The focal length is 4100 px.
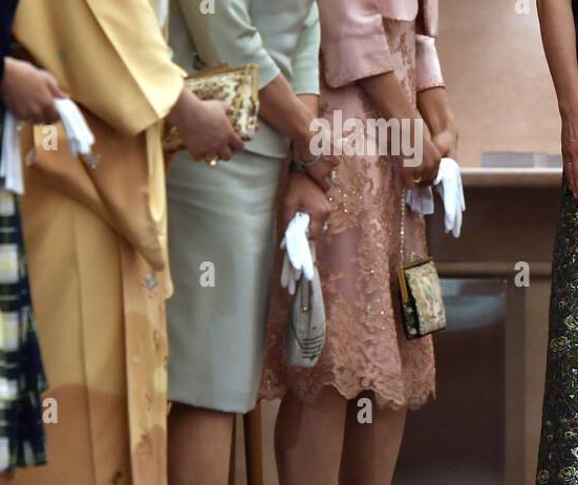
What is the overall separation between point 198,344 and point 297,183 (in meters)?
0.38

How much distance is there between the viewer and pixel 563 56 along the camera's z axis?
711 centimetres

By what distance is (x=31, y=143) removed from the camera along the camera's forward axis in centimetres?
496

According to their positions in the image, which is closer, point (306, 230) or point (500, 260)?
point (306, 230)

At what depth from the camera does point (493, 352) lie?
10903mm

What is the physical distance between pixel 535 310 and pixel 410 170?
4.78 metres

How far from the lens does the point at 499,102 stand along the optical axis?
11744 mm

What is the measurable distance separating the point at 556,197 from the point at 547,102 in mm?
790

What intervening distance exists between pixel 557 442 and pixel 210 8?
1.89 m

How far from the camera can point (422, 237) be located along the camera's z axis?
6.42 metres

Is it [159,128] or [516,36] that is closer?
[159,128]

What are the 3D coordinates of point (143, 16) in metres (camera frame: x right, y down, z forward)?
(-0.17, -0.27, 4.91)

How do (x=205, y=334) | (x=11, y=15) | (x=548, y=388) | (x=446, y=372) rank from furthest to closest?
(x=446, y=372) → (x=548, y=388) → (x=205, y=334) → (x=11, y=15)

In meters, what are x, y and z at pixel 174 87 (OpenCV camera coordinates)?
(-0.14, -0.19, 4.98)

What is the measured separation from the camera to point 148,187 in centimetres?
501

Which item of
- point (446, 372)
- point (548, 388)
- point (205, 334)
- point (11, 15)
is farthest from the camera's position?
point (446, 372)

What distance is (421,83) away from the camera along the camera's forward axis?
6.53m

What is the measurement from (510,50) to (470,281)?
3.41 ft

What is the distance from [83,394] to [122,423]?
7cm

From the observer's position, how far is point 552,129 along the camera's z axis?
38.6 ft

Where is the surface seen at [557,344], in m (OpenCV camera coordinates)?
(0.47, 0.18, 7.24)

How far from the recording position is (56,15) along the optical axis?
4.87 metres

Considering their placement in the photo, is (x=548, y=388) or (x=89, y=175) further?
(x=548, y=388)
